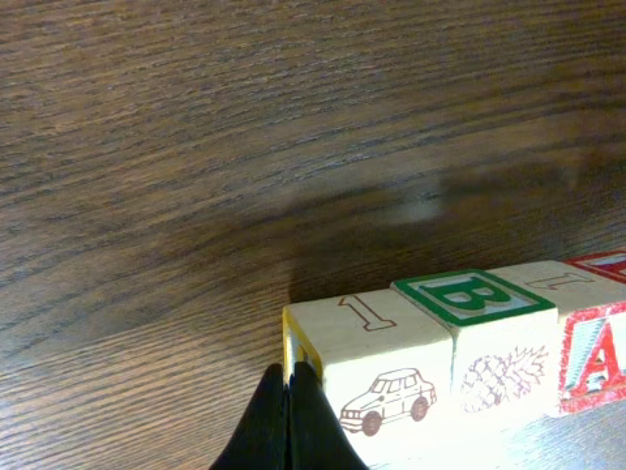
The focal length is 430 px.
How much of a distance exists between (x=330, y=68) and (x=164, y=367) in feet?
0.280

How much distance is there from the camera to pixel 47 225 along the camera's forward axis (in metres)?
0.088

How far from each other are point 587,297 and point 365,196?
0.062m

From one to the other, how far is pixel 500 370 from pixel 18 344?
0.358ft

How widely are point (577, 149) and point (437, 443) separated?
0.105 metres

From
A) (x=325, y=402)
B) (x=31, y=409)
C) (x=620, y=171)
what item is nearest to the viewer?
(x=325, y=402)

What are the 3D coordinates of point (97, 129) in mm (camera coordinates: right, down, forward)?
(-45, -22, 87)

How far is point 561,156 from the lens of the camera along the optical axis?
0.139 meters

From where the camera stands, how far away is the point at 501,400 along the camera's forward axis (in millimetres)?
100

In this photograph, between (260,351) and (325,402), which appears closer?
(325,402)

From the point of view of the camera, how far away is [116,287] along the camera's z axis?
0.316 feet

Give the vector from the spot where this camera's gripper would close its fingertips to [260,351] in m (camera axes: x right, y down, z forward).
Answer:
(-0.009, -0.002, 0.021)

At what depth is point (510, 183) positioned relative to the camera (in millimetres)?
134

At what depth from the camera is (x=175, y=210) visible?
0.319ft

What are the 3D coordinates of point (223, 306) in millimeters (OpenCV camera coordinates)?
(-23, 18, 108)

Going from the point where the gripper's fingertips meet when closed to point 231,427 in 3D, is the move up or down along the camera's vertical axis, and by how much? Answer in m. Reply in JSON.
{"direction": "down", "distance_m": 0.021}

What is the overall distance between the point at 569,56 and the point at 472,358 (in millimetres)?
98

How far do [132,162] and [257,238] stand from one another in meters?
0.034

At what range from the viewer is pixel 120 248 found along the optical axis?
0.310ft

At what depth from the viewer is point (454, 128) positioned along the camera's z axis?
0.121 meters

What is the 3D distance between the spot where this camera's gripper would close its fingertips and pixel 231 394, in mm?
29

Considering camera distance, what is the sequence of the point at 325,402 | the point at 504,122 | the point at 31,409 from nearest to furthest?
the point at 325,402, the point at 31,409, the point at 504,122

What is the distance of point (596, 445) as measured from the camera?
0.640 feet

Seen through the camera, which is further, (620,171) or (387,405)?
(620,171)

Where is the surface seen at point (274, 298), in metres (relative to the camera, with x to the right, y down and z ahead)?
(-0.010, 0.017, 0.113)

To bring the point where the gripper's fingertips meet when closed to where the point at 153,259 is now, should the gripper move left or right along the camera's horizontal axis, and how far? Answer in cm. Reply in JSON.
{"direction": "left", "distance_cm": 3.2}

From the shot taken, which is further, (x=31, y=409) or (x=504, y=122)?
(x=504, y=122)
